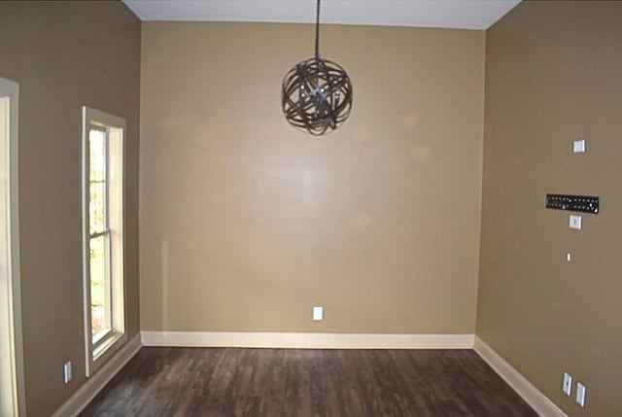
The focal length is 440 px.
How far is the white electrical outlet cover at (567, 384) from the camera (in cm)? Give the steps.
Edge pixels: (568, 373), (566, 394)
Actual size ≈ 13.4 cm
Apparent size = sqrt((568 - 566)^2 + (394 - 373)^2) = 21 px
Depth = focal length * actual size / apparent size = 440 * 13.4 / 21 = 280.8 cm
